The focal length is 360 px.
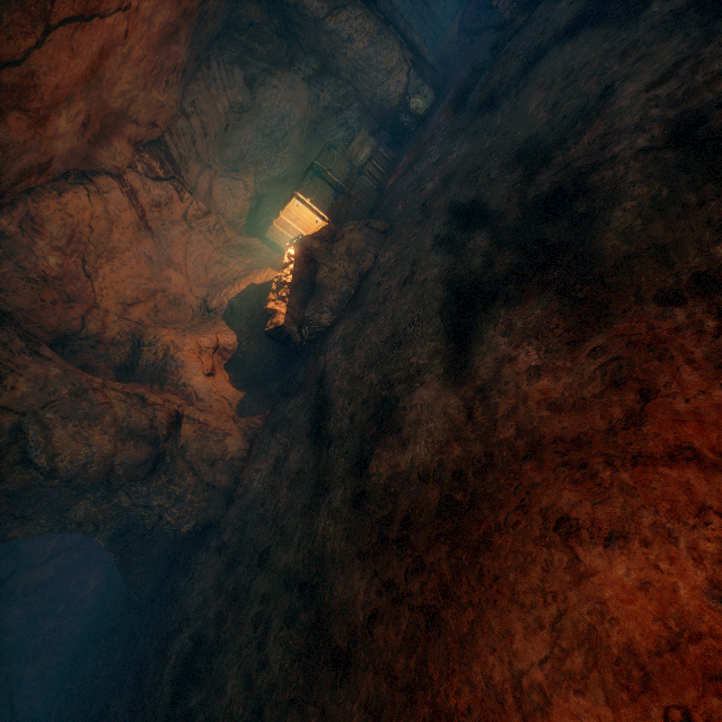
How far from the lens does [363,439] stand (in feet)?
13.4

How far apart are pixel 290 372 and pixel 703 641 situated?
6957 mm

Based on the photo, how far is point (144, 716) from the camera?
4.34 meters

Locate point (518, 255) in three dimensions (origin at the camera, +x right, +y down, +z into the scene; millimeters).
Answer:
(1647, -1104, 3777)

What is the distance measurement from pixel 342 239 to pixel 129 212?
4832 millimetres

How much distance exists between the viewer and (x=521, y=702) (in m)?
1.79

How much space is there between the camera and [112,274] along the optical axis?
24.8ft

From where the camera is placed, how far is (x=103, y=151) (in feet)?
22.8

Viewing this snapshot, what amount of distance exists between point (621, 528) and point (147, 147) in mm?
10413

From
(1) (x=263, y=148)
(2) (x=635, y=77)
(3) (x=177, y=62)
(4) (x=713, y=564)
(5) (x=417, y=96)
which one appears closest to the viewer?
(4) (x=713, y=564)

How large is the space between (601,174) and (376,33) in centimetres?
947

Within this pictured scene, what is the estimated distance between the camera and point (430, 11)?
52.5ft

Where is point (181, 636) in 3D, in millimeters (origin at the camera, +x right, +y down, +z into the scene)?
(-2362, 3620, 4738)

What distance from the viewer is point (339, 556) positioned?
133 inches

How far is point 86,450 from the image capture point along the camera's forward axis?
552cm

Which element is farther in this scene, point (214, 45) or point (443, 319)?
point (214, 45)

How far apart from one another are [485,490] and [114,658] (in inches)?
330

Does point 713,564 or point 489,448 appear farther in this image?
point 489,448

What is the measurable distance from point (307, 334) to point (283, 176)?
6024mm

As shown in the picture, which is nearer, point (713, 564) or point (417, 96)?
point (713, 564)

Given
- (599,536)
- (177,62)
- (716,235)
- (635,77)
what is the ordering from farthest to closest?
(177,62)
(635,77)
(716,235)
(599,536)

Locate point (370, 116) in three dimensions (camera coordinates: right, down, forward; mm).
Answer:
(297, -7553, 11164)

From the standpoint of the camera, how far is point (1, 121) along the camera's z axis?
14.3ft
